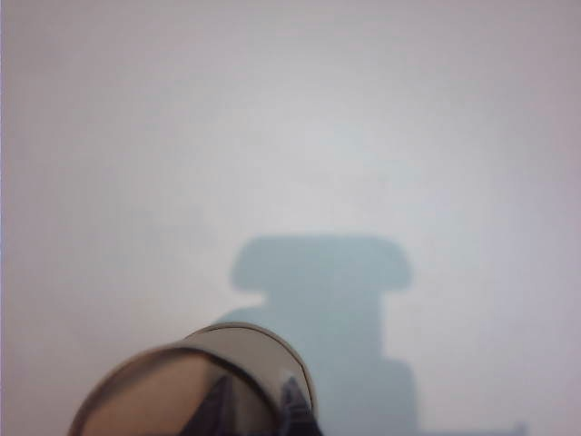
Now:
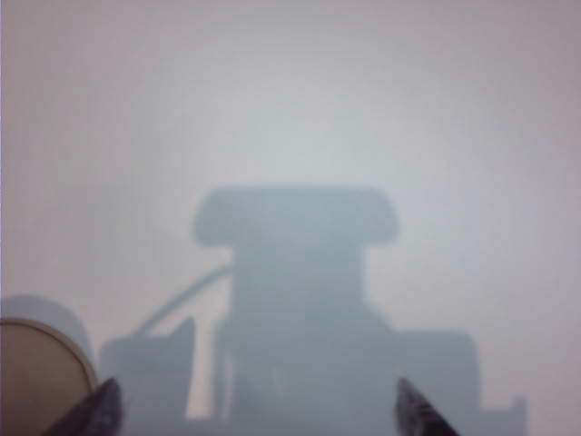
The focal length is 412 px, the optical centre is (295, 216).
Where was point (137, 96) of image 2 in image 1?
[366, 141]
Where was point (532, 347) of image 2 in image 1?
out of view
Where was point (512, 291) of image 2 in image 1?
out of view
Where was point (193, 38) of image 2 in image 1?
[415, 99]
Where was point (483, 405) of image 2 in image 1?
out of view
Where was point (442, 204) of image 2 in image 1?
out of view
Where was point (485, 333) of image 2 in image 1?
out of view
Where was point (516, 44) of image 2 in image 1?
out of view
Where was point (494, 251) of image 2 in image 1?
out of view
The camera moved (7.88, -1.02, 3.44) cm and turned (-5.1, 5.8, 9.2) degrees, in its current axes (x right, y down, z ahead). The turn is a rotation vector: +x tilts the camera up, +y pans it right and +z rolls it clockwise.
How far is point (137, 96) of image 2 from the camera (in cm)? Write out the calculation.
In image 1: (366, 141)
Lens distortion: small
Corrected for the turn = (366, 141) rotated by (5.1, -5.8, -9.2) degrees = (309, 96)
Parallax in x = 309 − 137 = 172 px
Pixels from centre = 309 − 295 = 14 px
Depth = (focal length × move right − pixels from centre × move ahead) ÷ parallax = (412 × 7.88 − 14 × 3.44) ÷ 172 = (3246.56 − 48.16) ÷ 172 = 3198.4 ÷ 172 = 18.6 cm
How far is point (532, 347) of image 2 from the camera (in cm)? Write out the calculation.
In image 1: out of view, so can't triangulate
Depth ≈ 17.5 cm
